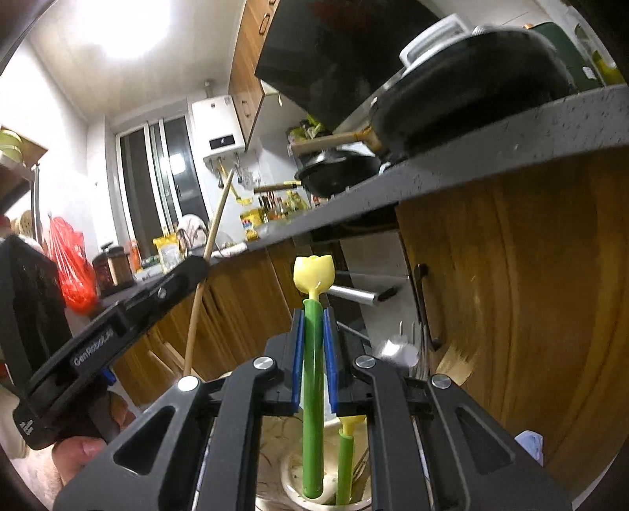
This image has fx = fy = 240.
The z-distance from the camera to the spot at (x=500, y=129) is 0.14 m.
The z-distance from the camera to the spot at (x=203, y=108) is 1.55 m.
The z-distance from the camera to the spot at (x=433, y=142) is 0.22 m.
